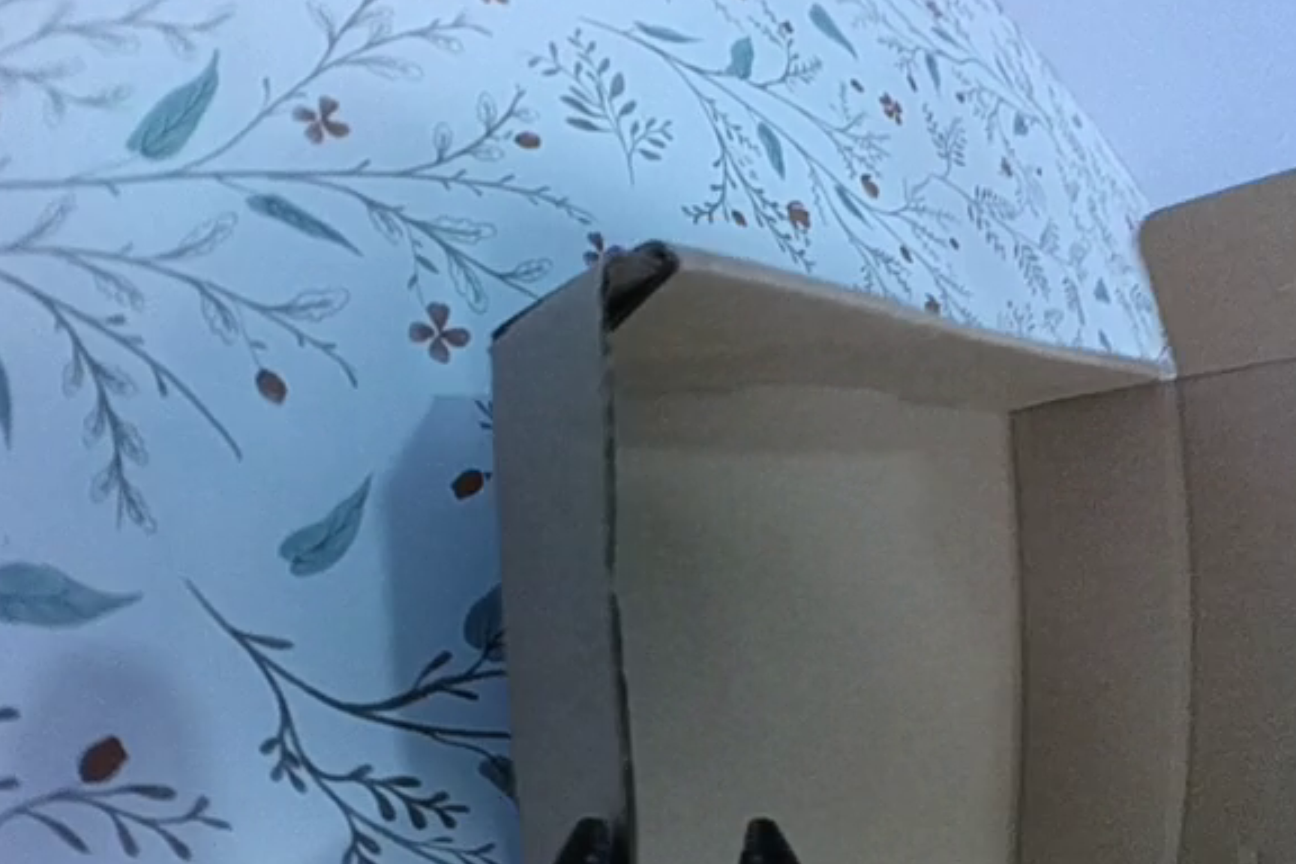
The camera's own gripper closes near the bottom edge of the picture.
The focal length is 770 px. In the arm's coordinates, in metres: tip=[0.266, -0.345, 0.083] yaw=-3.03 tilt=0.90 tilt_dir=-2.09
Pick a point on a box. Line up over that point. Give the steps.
Box: pixel (1009, 617)
Going straight down, the gripper lands at: (459, 770)
Gap right in the picture ≈ 0.174 m
Gap up in the picture ≈ 0.036 m
Picture right, in the arm's axes = (cos(yaw), sin(yaw)) = (cos(-3.03), sin(-3.03)) = (-0.994, -0.111)
Picture up, in the arm's axes = (-sin(yaw), cos(yaw)) = (0.111, -0.994)
Move = gap right × picture right + gap up × picture up = 0.174 × (-0.994, -0.111) + 0.036 × (0.111, -0.994) = (-0.169, -0.055) m
Target = tip + move = (0.266, -0.345) + (-0.169, -0.055) = (0.097, -0.400) m
Distance to move = √((-0.169)² + (-0.055)²) = 0.178 m
Lined up before the move (within 0.02 m)? 0.178 ≥ 0.02, so no
